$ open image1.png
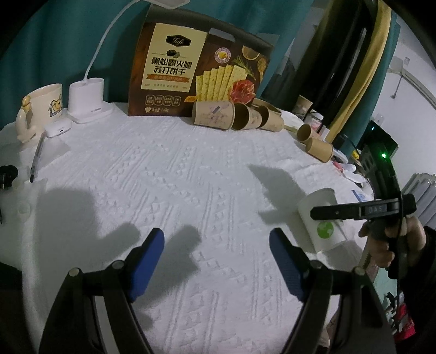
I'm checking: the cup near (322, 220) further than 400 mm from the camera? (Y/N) N
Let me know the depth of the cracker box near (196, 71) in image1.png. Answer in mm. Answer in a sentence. The depth is 307 mm.
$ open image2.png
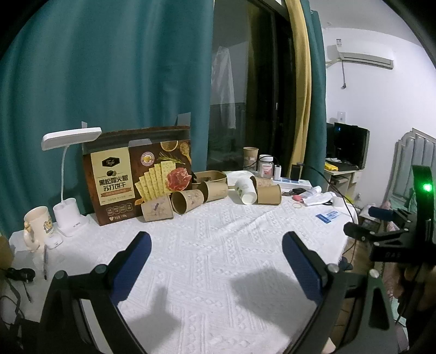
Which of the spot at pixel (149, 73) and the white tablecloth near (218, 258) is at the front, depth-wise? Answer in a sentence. The white tablecloth near (218, 258) is nearer the lens.
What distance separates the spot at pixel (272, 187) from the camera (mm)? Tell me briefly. Roughly 558 mm.
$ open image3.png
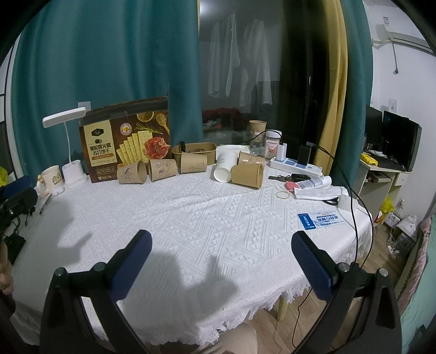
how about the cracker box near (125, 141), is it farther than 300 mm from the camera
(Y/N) Y
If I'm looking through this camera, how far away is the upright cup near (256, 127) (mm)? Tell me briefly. Close to 663 mm.
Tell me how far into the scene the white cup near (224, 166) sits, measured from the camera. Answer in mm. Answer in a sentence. It's about 488 mm away.
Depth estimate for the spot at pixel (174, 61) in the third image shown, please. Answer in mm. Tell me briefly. Roughly 473 mm from the viewpoint.
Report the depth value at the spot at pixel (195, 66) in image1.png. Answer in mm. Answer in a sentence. The camera is 300 mm from the spot at pixel (195, 66) in image1.png.
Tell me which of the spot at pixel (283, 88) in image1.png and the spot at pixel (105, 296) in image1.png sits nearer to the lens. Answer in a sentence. That's the spot at pixel (105, 296) in image1.png.
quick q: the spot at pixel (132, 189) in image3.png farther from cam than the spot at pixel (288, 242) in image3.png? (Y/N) Y
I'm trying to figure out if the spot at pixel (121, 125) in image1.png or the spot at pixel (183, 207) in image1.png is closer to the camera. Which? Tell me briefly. The spot at pixel (183, 207) in image1.png, it seems.
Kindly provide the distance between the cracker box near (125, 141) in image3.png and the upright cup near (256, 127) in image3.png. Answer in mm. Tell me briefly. ~511 mm
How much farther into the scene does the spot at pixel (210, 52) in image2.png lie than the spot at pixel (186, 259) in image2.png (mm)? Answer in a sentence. Depth difference is 144 mm.
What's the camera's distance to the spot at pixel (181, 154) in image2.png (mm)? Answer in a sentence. It's 517 mm away.
